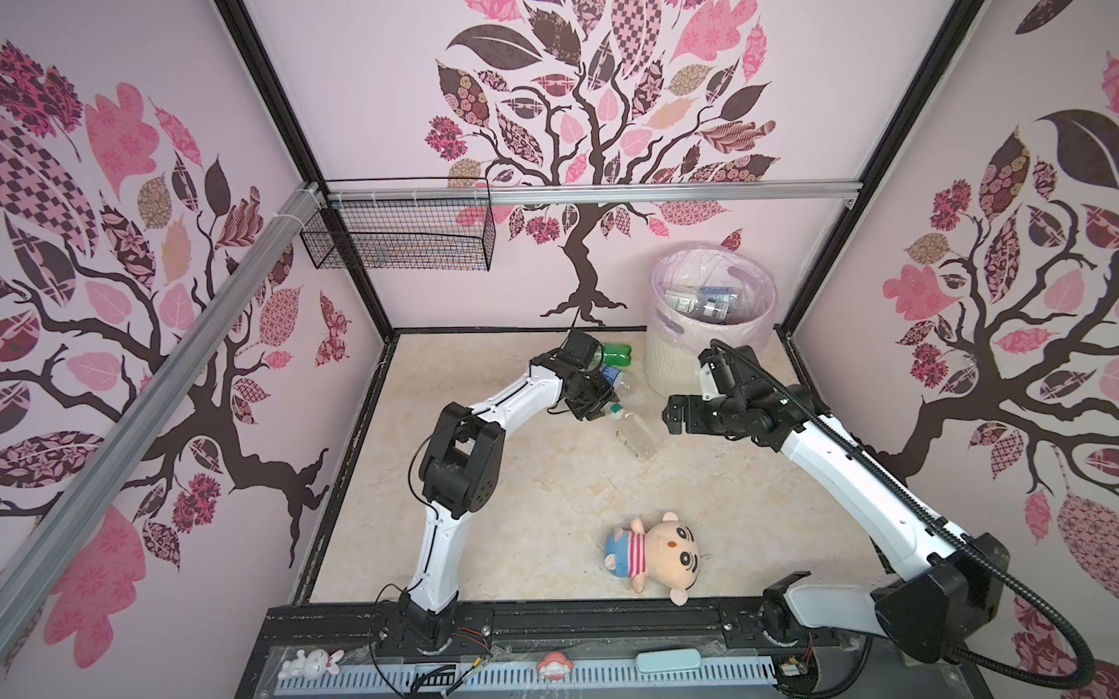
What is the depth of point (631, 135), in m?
0.874
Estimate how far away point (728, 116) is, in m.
0.846
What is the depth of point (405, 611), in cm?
65.1
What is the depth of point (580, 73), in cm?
78.1
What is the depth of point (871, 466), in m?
0.472
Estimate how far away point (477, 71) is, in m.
0.777
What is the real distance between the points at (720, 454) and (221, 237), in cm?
103.8
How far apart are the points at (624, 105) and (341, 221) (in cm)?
67.2
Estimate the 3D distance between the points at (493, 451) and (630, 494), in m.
0.465
